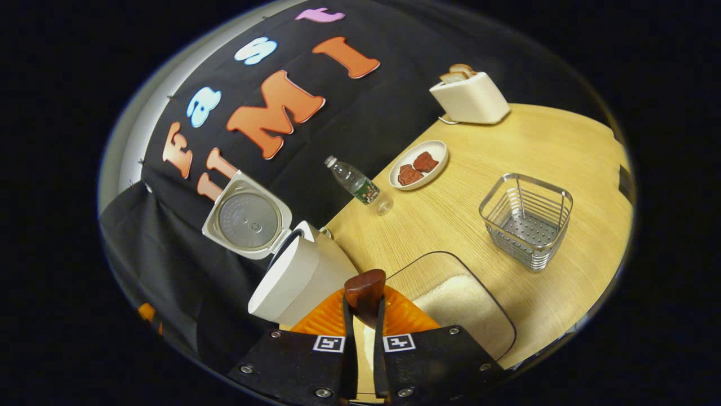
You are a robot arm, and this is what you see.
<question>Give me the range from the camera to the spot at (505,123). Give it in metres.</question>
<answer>Approximately 0.318 metres.</answer>
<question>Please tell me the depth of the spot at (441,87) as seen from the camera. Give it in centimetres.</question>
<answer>About 37.5 centimetres.</answer>
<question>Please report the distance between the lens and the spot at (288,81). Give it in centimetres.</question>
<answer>It's about 51.8 centimetres away.</answer>
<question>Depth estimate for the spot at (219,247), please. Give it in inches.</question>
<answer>Its depth is about 32.3 inches.</answer>
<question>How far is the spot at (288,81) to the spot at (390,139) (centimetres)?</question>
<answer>I'd say 52.6 centimetres.</answer>
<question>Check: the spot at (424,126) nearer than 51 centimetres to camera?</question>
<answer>No.</answer>
